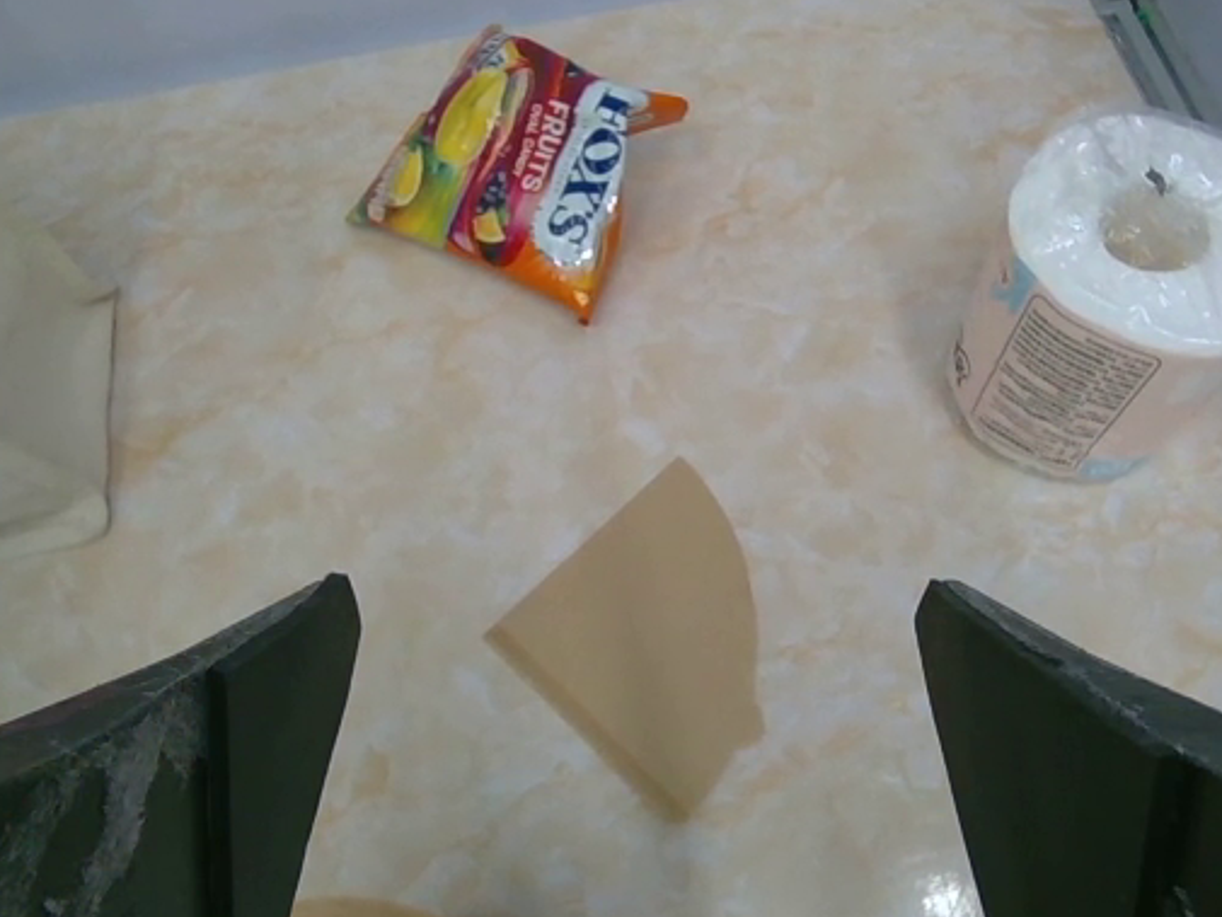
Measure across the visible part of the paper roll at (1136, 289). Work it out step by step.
Real size ≈ 14.3 cm
Endpoints: (1046, 471), (1215, 133)
Size in pixels = √((1215 - 1046)² + (471 - 133)²) = 378 px
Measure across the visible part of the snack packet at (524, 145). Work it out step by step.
Real size ≈ 10.5 cm
Endpoints: (475, 259), (563, 57)
Size in pixels = √((563 - 475)² + (259 - 57)²) = 220 px
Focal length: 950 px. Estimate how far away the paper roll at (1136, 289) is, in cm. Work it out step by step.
Distance = focal length · real size / size in pixels = 950 · 14.3 / 378 = 35.9 cm
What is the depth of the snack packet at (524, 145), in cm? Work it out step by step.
Distance = focal length · real size / size in pixels = 950 · 10.5 / 220 = 45.3 cm
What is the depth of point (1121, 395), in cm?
34.9
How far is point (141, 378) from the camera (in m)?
0.480
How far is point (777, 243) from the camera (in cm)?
48.5
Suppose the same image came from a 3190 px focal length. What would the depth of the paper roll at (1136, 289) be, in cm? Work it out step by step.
Distance = focal length · real size / size in pixels = 3190 · 14.3 / 378 = 120.7 cm
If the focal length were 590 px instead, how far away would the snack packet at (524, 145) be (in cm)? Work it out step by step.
Distance = focal length · real size / size in pixels = 590 · 10.5 / 220 = 28.2 cm
